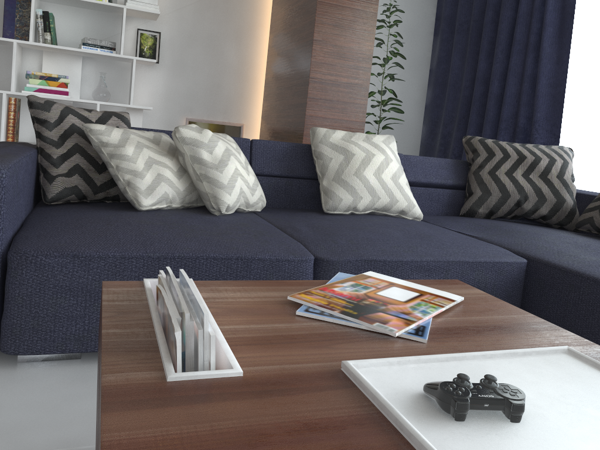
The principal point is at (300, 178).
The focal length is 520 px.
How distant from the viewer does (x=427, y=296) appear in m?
1.02

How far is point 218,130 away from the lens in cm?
444

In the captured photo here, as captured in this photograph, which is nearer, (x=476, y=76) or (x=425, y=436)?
(x=425, y=436)

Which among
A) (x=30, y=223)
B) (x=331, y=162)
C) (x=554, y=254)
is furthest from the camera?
(x=331, y=162)

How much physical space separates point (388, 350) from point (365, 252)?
0.88m

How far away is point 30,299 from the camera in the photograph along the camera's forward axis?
4.16 ft

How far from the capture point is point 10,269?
1271mm

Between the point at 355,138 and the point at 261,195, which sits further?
the point at 355,138

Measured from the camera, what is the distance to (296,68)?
3.71 m

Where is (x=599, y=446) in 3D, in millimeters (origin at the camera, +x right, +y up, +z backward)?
(323, -289, -559)

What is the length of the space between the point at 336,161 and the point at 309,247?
0.74 meters

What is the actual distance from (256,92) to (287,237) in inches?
116

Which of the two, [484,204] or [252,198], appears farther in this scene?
[484,204]

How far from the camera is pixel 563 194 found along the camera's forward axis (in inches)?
102

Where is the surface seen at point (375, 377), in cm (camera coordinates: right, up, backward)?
(10, -26, -67)

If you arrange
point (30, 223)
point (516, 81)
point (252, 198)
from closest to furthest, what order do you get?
1. point (30, 223)
2. point (252, 198)
3. point (516, 81)

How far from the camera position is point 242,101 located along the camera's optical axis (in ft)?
14.8

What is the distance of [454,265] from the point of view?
1711 mm

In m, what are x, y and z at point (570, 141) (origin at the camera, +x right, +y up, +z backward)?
(1.85, 0.25, -3.53)

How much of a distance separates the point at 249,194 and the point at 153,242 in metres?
0.70

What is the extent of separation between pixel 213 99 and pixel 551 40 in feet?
8.65

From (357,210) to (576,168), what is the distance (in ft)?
6.53

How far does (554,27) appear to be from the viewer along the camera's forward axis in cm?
364
